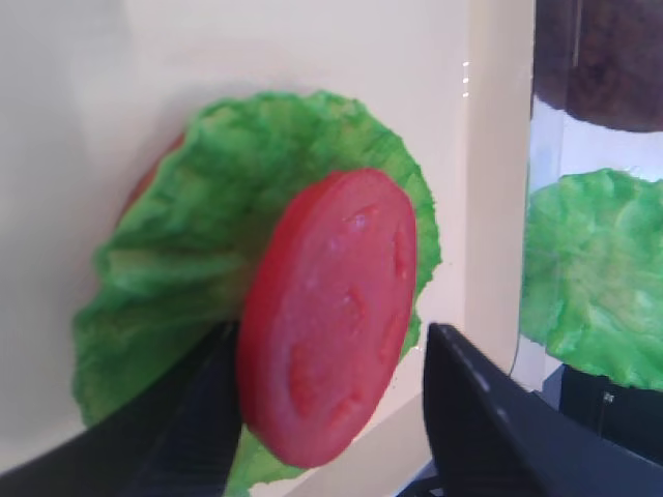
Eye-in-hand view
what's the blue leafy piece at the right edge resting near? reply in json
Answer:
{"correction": "the leafy piece at the right edge is green, not blue", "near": "a dark brown piece just above it"}
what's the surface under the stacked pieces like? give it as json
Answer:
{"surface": "smooth, off-white, with a raised edge on the right"}
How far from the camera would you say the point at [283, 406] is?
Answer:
10.9 cm
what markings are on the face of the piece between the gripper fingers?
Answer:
it has small seed-like marks and a paler, pinkish patch in the middle.
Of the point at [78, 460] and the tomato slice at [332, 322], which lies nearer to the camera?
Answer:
the point at [78, 460]
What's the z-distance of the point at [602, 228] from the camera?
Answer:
26.5 cm
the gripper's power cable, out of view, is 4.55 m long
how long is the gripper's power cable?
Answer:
4.55 m
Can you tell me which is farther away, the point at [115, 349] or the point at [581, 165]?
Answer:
the point at [581, 165]
